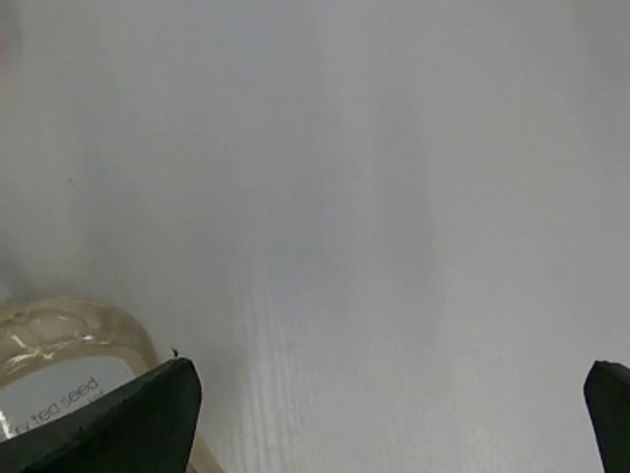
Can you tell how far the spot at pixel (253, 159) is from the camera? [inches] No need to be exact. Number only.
12

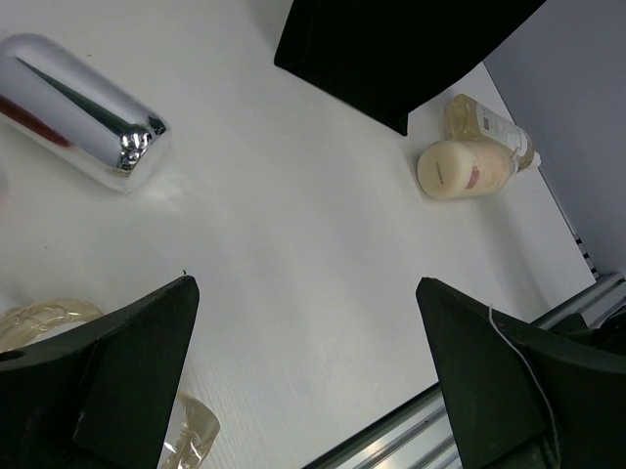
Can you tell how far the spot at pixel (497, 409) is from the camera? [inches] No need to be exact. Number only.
3

